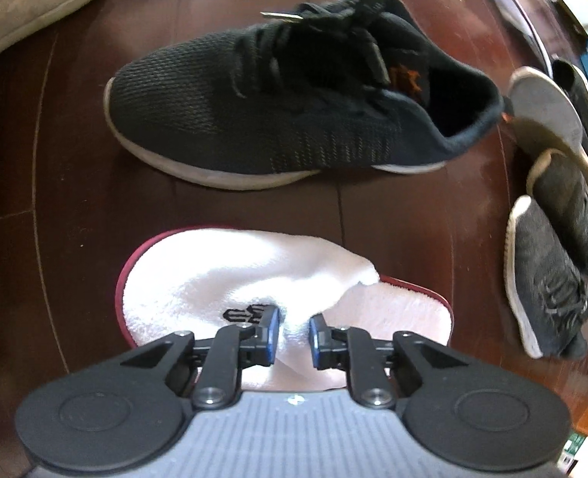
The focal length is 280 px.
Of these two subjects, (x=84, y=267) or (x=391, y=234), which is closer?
(x=84, y=267)

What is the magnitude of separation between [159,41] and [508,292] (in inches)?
15.31

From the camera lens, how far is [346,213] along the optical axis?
0.604 feet

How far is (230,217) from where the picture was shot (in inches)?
6.49

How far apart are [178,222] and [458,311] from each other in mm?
237

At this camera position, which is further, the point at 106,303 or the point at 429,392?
the point at 106,303

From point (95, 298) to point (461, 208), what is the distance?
0.285 m

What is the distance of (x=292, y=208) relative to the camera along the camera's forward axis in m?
0.174

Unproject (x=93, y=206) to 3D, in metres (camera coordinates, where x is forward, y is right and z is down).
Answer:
(0.141, -0.122, -0.021)

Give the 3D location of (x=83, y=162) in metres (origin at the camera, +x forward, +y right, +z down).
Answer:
(0.137, -0.132, -0.049)

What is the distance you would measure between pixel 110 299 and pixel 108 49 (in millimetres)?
174

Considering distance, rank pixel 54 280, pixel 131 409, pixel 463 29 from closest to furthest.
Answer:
pixel 131 409 < pixel 54 280 < pixel 463 29

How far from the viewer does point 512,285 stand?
0.770 feet

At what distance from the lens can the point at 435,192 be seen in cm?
20.6

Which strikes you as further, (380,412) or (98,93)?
(98,93)

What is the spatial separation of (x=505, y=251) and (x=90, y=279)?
1.179ft

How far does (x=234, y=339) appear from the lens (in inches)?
3.35

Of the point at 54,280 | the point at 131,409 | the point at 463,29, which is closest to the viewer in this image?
the point at 131,409

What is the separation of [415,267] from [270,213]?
0.382 feet

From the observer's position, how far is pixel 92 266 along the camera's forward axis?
14.2 cm

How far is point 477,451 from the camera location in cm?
3.3

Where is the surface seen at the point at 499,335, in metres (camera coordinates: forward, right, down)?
(0.242, 0.230, 0.106)

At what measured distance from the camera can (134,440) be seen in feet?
0.122
